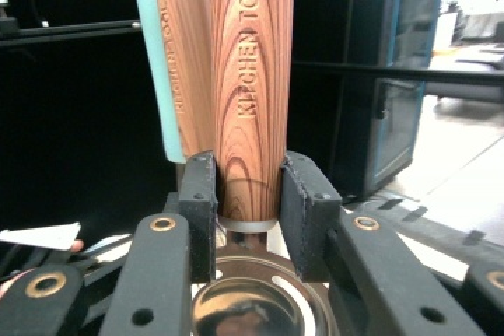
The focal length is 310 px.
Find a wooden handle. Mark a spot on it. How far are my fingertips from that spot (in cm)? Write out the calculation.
Where the fingertips would meet: pixel (252, 185), depth ≈ 11.2 cm
Wooden handle: pixel (251, 23), depth ≈ 8.7 cm
Ahead = object depth − fingertip depth = 8.7 − 11.2 = -2.5 cm
Right of the fingertips ≈ -0.2 cm
Down from the fingertips ≈ -4.8 cm
Straight-line distance = √(ahead² + right² + down²) = √((-2.5)² + (-0.2)² + (-4.8)²) = 5.4 cm
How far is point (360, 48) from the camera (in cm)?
131.8
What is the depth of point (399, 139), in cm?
191.3
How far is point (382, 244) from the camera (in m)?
0.06
